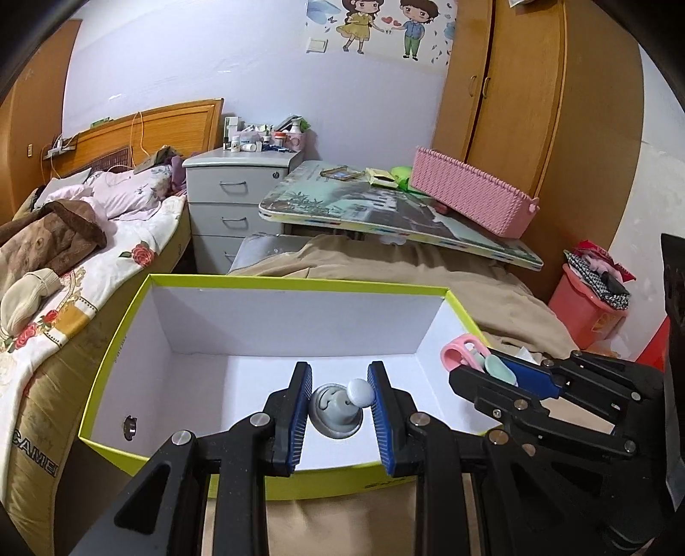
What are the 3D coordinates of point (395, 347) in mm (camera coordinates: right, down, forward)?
(61, 52, 282)

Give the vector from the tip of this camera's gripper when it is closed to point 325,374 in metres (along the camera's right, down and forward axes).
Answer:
(-0.015, 0.038, 0.123)

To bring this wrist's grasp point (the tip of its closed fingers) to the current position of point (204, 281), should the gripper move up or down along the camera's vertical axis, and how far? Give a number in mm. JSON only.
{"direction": "up", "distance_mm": 49}

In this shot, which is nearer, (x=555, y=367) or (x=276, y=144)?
(x=555, y=367)

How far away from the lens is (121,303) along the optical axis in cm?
51.0

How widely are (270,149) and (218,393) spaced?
103.0cm

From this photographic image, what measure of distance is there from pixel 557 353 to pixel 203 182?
1084 mm

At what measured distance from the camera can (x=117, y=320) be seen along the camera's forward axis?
497mm

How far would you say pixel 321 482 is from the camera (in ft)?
0.375

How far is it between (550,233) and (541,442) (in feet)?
2.580

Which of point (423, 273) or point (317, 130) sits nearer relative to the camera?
point (423, 273)

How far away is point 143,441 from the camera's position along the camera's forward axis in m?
0.134

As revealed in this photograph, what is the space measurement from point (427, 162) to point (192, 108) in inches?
45.45

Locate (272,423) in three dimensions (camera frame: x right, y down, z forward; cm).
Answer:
(-2.2, 4.0, 7.6)

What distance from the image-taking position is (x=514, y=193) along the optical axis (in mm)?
373

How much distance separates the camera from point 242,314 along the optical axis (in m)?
0.215

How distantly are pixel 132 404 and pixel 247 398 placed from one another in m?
0.104

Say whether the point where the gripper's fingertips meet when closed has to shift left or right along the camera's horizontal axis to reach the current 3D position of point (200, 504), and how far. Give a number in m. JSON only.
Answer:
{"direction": "left", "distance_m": 0.039}

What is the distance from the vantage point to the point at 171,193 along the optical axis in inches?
34.35

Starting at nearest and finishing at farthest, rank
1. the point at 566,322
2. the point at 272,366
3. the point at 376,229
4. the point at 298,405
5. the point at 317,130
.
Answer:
the point at 298,405 → the point at 272,366 → the point at 376,229 → the point at 566,322 → the point at 317,130

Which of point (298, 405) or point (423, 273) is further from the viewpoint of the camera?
point (423, 273)

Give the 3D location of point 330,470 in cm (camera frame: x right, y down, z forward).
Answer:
(-0.4, 7.5, 9.9)

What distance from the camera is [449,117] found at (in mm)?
898

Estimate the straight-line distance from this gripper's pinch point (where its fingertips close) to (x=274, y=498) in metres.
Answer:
0.112

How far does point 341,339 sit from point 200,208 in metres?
0.878

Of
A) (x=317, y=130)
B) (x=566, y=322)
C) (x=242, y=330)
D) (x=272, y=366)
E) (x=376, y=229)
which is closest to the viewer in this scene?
(x=242, y=330)

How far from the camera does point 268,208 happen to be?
0.407 meters
